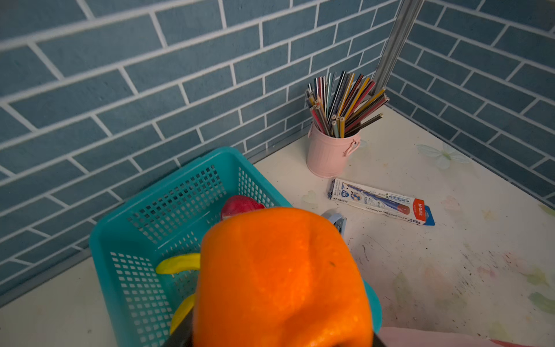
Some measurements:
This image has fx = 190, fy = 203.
[request] Compute the norm of the vector from the orange near <280, 287> to the banana near <188, 262>.
A: 16.2 centimeters
B: 31.7 centimeters
[reply] B
[request] Edge to edge, how wide is the toothbrush pack near <403, 207>?
A: 1.3 centimeters
B: 9.7 centimeters
C: 2.6 centimeters
D: 5.0 centimeters
[reply] D
[request] Give me the direct distance from the basket near <157, 228> to the toothbrush pack near <403, 207>.
A: 15.8 centimeters
B: 27.7 centimeters
C: 48.6 centimeters
[reply] C
[request] Of the toothbrush pack near <403, 207> and the orange near <280, 287>, which one is farther from the camera?
A: the orange
B: the toothbrush pack
[reply] B
